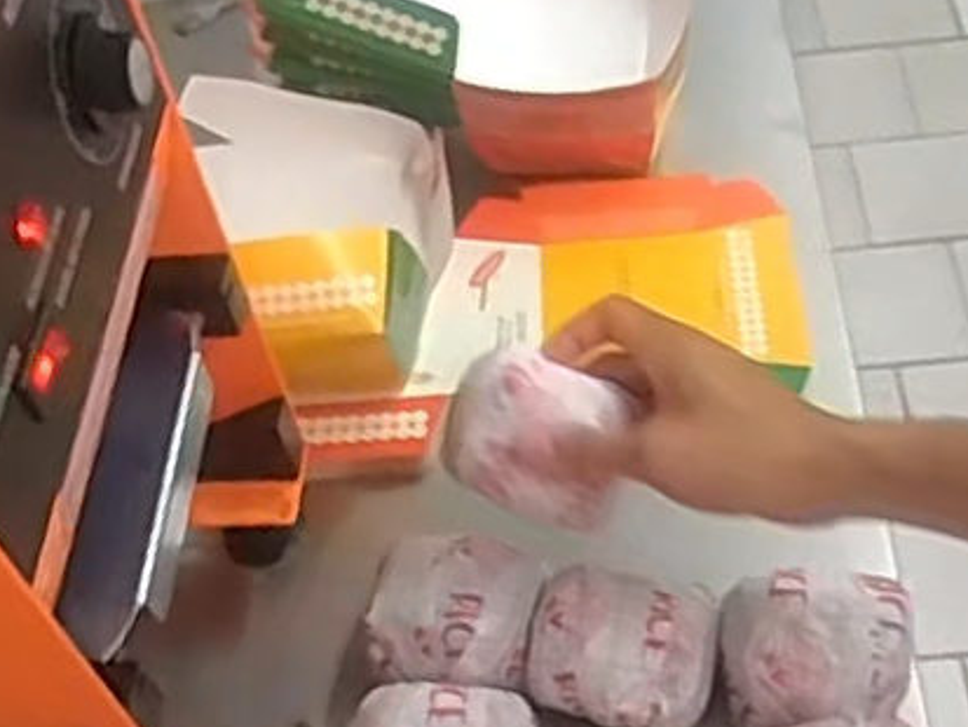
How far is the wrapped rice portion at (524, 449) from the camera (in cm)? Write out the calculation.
Edges: (448, 413), (612, 485)
True span: about 7.4 cm
Span in the image = sqrt((612 - 448)^2 + (485 - 413)^2) = 179 px
Focal length: about 1450 px
Depth = focal length * true span / span in the image = 1450 * 7.4 / 179 = 59.9 cm
